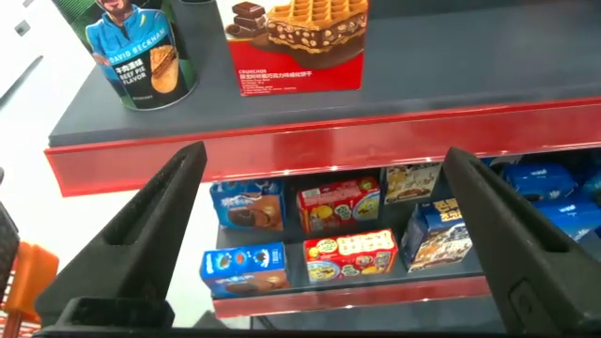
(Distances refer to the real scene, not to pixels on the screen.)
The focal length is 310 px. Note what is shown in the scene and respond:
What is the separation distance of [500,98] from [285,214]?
436mm

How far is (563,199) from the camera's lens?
1.591ft

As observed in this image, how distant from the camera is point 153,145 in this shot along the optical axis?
0.759ft

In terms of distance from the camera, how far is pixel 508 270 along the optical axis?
0.086 meters

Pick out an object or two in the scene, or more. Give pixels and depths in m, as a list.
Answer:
- red-and-white waffle box (296, 42): 0.210 m
- red pack (339, 203): 0.564 m

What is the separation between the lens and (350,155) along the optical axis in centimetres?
23.9

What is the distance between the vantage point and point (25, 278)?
30.0cm

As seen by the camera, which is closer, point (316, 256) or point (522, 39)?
point (522, 39)

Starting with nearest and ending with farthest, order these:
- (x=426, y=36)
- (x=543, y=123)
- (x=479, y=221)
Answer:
(x=479, y=221) → (x=543, y=123) → (x=426, y=36)

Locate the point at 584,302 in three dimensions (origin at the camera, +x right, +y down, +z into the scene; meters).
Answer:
(0.061, 0.028, 0.065)

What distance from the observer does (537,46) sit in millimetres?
267

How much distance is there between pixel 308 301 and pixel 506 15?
1.598 ft

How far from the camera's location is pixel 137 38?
208 mm

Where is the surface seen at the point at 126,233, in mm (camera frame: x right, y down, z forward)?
(-47, 17, 83)

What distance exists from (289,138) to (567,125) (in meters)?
0.210

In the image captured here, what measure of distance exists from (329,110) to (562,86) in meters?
0.178

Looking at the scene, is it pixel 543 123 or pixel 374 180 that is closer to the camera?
pixel 543 123

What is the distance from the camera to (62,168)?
237mm
